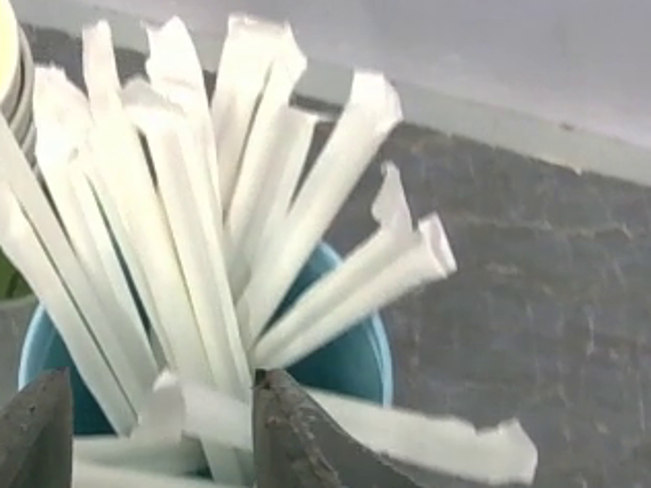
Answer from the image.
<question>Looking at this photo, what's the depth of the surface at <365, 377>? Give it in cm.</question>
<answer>25.9 cm</answer>
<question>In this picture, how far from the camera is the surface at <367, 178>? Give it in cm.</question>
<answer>45.0 cm</answer>
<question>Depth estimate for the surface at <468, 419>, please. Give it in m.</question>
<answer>0.402 m</answer>
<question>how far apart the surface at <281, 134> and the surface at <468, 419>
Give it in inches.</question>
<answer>8.3 in</answer>
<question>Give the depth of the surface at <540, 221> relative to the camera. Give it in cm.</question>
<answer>44.6 cm</answer>
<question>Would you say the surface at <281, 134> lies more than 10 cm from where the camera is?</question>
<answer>yes</answer>
